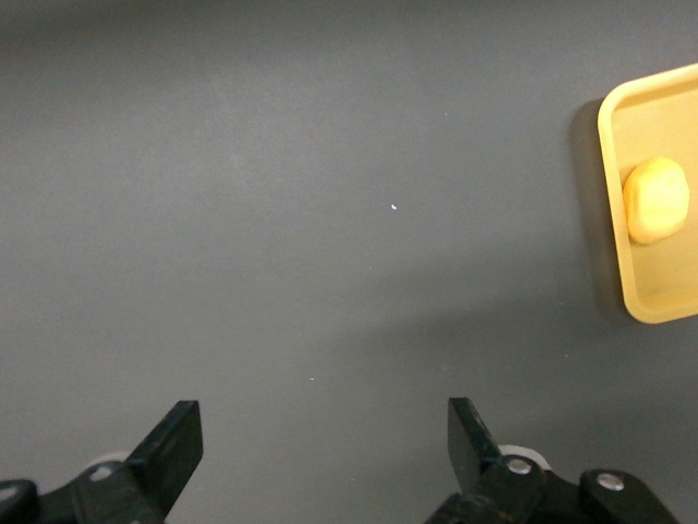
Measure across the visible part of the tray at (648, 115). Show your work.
True size: about 25.8 cm
Edges: (647, 76), (647, 322)
Apparent size = 322 - 76 = 246 px
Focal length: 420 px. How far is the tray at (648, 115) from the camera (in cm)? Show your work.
Distance = focal length * true size / apparent size = 420 * 25.8 / 246 = 44.0 cm
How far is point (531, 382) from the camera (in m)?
0.506
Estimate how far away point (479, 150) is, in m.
0.465
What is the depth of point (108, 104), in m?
0.457
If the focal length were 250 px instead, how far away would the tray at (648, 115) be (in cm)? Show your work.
Distance = focal length * true size / apparent size = 250 * 25.8 / 246 = 26.2 cm
